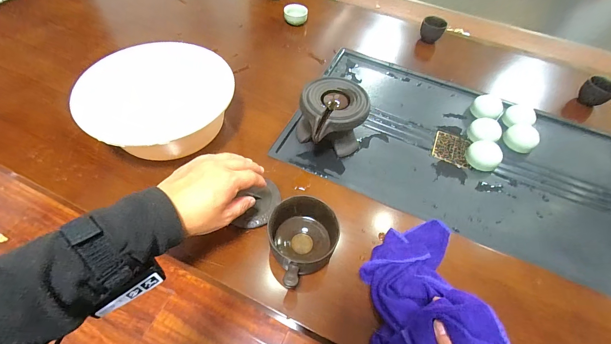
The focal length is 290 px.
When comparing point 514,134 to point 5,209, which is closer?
point 514,134

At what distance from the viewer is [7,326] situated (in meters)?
0.203

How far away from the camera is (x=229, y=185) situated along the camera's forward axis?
1.070 ft

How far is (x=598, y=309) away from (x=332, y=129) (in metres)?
0.438

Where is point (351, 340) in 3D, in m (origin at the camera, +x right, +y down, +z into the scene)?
(0.056, 0.203, 0.349)

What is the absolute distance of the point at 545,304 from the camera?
0.385 m

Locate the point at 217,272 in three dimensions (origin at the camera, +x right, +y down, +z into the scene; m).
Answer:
(-0.115, 0.132, 0.380)

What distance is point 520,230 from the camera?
1.478 feet

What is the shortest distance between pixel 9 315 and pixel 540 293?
56.2 cm

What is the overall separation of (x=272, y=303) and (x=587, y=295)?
17.00 inches

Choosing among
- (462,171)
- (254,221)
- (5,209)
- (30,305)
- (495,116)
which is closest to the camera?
(30,305)

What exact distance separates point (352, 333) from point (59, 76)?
2.199 feet

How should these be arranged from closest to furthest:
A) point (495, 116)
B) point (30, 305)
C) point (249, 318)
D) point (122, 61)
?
point (30, 305)
point (122, 61)
point (495, 116)
point (249, 318)

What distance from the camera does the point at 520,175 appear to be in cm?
51.8

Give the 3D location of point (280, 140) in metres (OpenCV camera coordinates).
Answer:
(-0.044, -0.056, 0.517)

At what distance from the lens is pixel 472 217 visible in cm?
46.0

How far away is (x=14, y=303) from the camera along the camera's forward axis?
0.211 m

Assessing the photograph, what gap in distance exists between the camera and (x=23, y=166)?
1.430 feet

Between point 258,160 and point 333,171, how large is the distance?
0.126m

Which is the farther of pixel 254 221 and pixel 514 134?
pixel 514 134

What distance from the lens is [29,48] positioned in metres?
0.575

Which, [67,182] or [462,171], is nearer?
[67,182]

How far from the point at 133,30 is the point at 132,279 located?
59.8 cm
